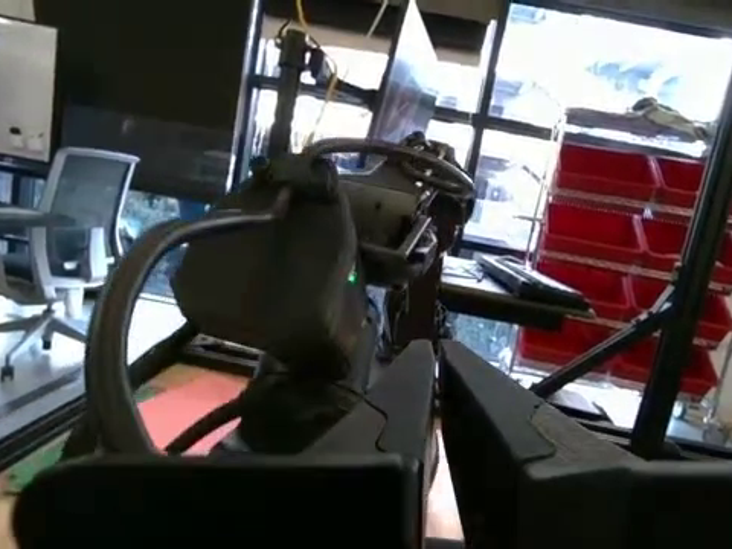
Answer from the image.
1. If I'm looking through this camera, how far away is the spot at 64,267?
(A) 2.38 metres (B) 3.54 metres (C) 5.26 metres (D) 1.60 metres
A
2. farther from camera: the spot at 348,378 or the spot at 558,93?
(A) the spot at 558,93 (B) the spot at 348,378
A
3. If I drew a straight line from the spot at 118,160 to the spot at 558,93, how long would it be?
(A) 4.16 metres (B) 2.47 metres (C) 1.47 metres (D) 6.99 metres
B
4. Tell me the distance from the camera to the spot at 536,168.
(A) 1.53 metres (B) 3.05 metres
B
